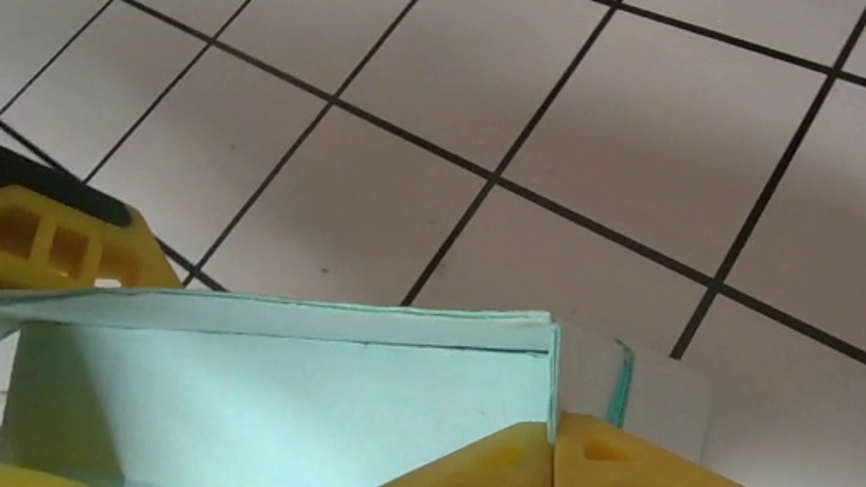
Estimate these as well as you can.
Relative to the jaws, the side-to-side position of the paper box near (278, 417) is 2 in to the left.
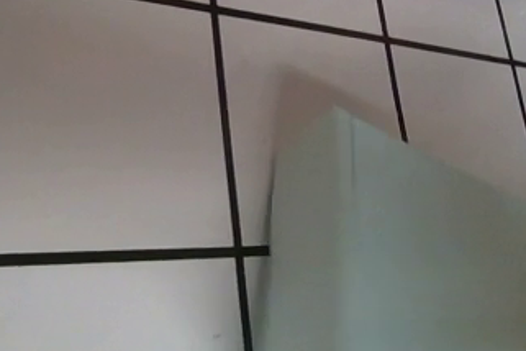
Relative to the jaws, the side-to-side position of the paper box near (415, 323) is 3 in to the right.
